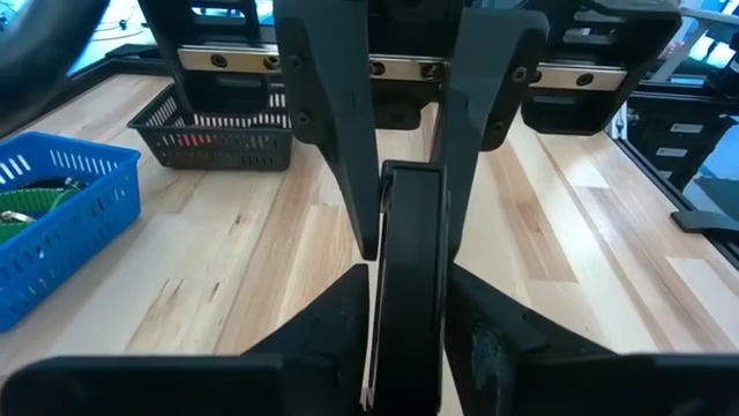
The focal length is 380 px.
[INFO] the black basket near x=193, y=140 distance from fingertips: 31.1 centimeters
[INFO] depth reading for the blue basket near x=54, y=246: 24.2 centimeters
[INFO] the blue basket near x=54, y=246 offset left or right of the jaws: left: 21.8 centimeters
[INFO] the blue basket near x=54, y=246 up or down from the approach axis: down
